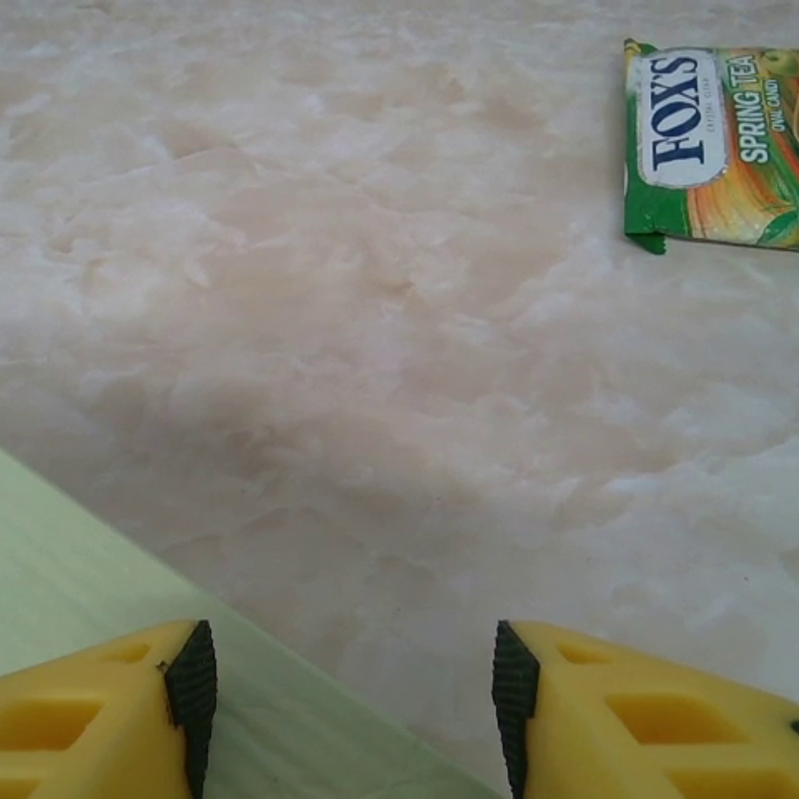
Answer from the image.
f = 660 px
**What sign is the green candy packet at pixel (756,145)'s horizontal offset from centre if leftward counts as positive, positive or negative?**
negative

**Gripper yanks the green candy packet at pixel (756,145) sideways, camera view: which way does it go, right or left?**
left

